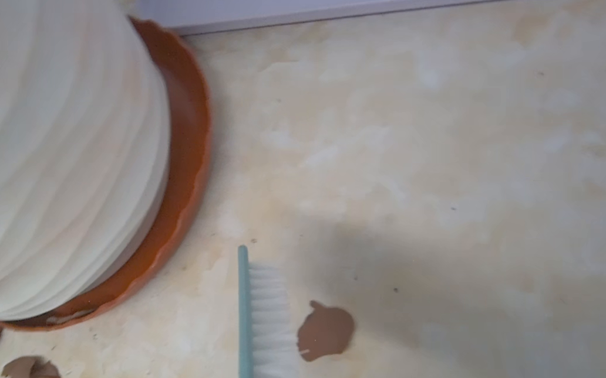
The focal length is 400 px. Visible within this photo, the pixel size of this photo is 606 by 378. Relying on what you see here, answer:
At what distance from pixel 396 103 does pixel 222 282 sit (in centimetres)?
13.2

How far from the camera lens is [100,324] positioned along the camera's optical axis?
0.214 m

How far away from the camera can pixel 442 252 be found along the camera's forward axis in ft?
0.657

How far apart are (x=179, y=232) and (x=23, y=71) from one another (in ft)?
0.355

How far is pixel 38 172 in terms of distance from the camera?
14.1cm

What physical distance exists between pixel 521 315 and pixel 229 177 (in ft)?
0.521

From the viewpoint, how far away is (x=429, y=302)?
0.192 metres

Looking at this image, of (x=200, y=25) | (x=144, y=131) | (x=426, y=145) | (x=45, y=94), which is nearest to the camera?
(x=45, y=94)

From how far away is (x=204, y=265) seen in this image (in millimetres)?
217

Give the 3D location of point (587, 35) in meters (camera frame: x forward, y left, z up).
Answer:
(0.230, -0.134, 0.066)

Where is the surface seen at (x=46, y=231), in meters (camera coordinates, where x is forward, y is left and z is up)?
(0.153, 0.110, -0.017)

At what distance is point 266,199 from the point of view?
22.7 cm

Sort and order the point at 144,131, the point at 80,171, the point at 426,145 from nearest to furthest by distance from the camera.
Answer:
the point at 80,171 → the point at 144,131 → the point at 426,145

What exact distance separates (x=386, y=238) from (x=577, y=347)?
86 mm

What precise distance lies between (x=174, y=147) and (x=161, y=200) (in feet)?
0.117

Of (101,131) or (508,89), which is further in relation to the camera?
(508,89)

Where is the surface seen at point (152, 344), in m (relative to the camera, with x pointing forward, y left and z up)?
(0.204, 0.085, -0.082)

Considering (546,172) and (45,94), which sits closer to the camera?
(45,94)

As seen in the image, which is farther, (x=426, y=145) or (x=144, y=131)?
(x=426, y=145)

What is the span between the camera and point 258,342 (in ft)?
0.354

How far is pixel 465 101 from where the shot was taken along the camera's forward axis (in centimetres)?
22.8

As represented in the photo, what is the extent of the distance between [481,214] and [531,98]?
60 millimetres

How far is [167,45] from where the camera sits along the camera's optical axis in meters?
0.263
